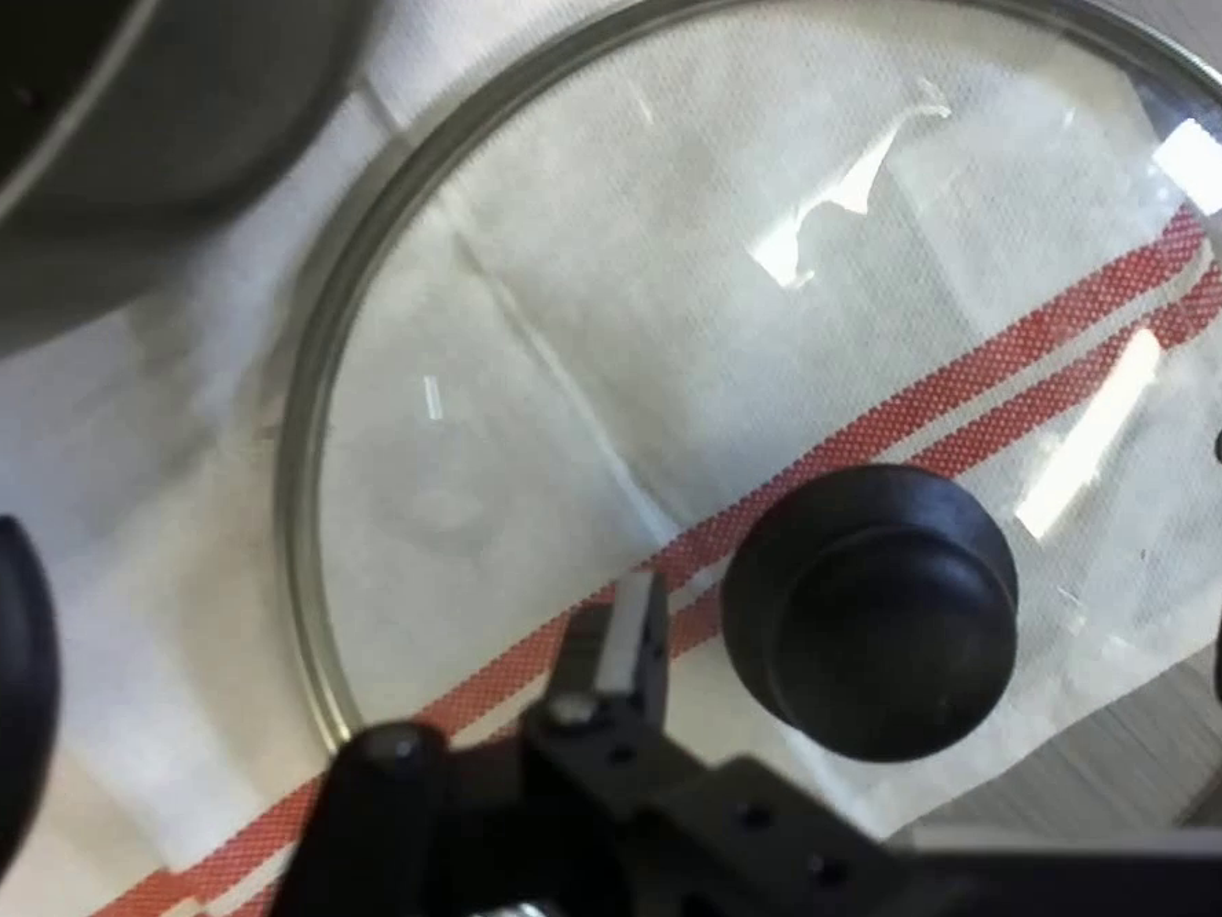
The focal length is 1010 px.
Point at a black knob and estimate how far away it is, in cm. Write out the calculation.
Pixel: (873, 569)
Edges: (869, 466), (869, 760)
Apparent size = 760 - 466 = 294 px
Real size: about 5.6 cm
Distance from the camera = focal length * real size / apparent size = 1010 * 5.6 / 294 = 19.2 cm
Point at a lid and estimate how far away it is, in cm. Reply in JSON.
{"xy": [798, 238], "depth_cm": 21.4}
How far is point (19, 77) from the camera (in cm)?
19.7
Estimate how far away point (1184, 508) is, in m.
0.234
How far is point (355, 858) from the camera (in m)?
0.090
